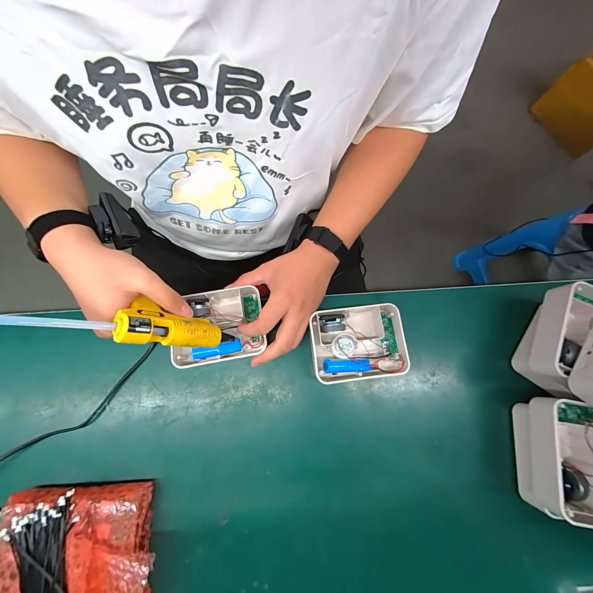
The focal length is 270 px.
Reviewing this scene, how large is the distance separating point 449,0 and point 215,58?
186 millimetres

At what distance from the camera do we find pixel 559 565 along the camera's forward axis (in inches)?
13.84

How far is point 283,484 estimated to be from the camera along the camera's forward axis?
0.373m

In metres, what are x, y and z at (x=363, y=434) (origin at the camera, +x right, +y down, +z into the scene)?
(0.097, 0.198, 0.393)

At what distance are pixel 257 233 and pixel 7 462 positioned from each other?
0.463m

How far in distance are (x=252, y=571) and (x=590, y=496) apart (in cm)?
40.3

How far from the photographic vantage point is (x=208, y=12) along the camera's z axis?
0.187m

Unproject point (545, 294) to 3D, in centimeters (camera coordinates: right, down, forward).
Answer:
(34.8, -0.2, 38.1)

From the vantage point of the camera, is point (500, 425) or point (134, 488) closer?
point (134, 488)

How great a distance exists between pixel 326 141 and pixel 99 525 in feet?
1.704

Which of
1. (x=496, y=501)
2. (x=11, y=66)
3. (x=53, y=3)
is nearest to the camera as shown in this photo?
(x=53, y=3)

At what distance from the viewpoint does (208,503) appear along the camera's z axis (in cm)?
36.3

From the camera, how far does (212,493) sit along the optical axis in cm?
36.6

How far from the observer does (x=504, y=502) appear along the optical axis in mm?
375

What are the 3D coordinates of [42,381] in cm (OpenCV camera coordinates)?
(-36.6, 12.2, 39.4)

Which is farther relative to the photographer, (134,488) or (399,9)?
(134,488)

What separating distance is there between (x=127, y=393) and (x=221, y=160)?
34.2 centimetres

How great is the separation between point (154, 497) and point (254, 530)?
13.9 cm

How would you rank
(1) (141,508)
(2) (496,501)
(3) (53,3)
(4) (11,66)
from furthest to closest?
(2) (496,501) > (1) (141,508) > (4) (11,66) > (3) (53,3)

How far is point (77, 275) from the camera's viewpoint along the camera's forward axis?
0.296 metres

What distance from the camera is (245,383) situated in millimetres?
400

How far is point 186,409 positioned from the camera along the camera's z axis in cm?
39.1

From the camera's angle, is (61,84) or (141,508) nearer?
(61,84)
